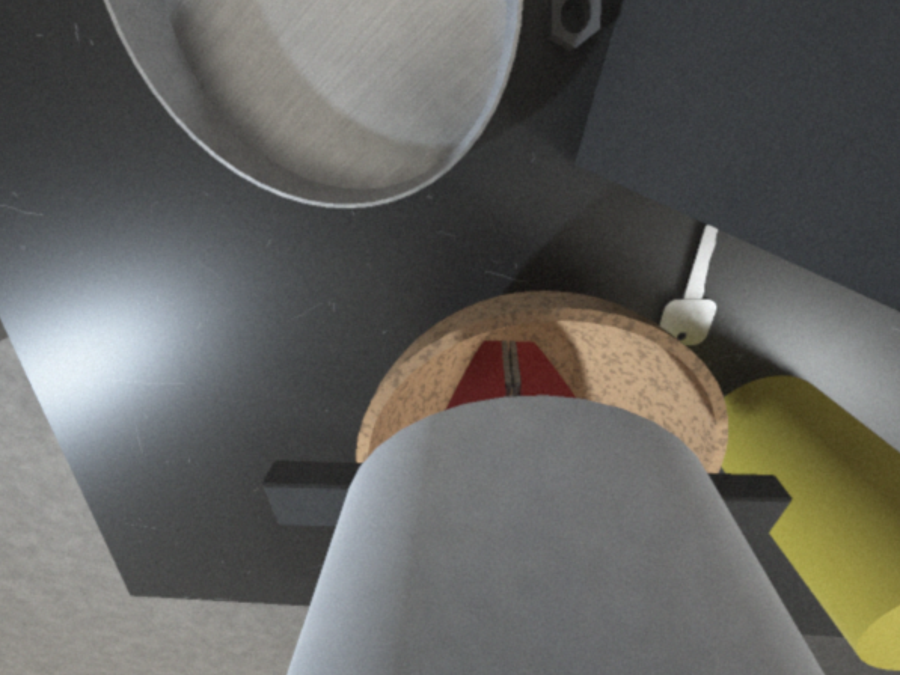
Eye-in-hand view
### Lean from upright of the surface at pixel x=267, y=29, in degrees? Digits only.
90

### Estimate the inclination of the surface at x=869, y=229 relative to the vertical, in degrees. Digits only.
0

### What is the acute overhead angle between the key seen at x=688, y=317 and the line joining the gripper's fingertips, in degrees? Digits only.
90

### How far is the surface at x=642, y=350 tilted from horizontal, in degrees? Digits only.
62

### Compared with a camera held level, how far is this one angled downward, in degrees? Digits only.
59

